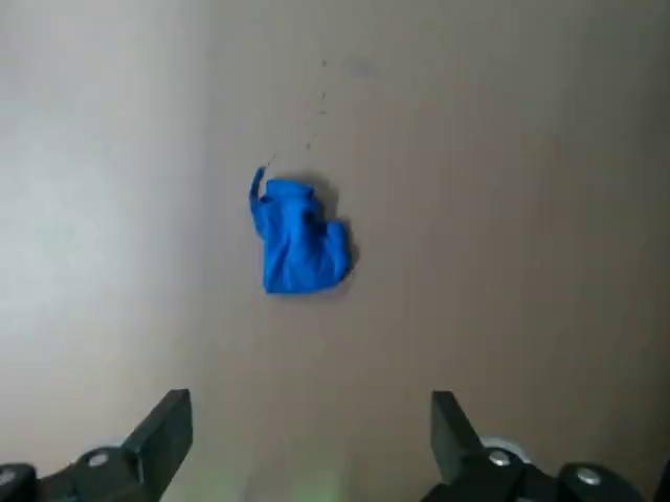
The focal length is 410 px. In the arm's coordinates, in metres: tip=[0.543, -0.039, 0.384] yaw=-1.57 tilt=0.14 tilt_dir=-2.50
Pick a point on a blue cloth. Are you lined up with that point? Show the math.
Blue cloth: pixel (306, 248)
Spot straight below the gripper: (306, 235)
Offset right in the image ≈ 0.000 m
Offset up in the image ≈ -0.017 m
Image right, in the arm's axes = (cos(yaw), sin(yaw)) = (cos(-1.57), sin(-1.57)) = (0.001, -1.000)
Image up, in the arm's axes = (-sin(yaw), cos(yaw)) = (1.000, 0.001)
Move = offset right * image right + offset up * image up = 0.000 * (0.001, -1.000) + (-0.017) * (1.000, 0.001) = (-0.017, 0.000) m
Target = tip + move = (0.543, -0.039) + (-0.017, 0.000) = (0.526, -0.039) m
Length of the move = sqrt((-0.017)^2 + 0.000^2) = 0.017 m
Lined up (within 0.02 m)? 0.017 < 0.02, so yes
